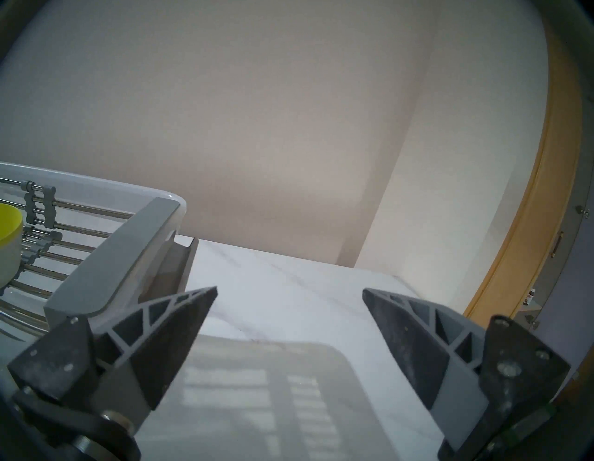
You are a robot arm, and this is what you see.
How far into the scene is point <182, 111>, counting from the camera?
0.790 meters
Quick check: how far is point <313, 272> from point <225, 340>?
0.398 meters
Distance, point <155, 127> to point <324, 70>?
0.686 meters
Checking: how far is point <324, 70> from my camera right now?
0.828 meters
Which one's nearer, point <313, 272> or point <225, 340>?
point <225, 340>
Need depth of point <472, 417> from the camera.
0.045 meters
If you stretched a string from point <169, 408> straight to point <182, 111>, how long would it be?
0.898 meters
Which of point <169, 408> or point <155, 127> is the shorter distance from the camera?
point <169, 408>
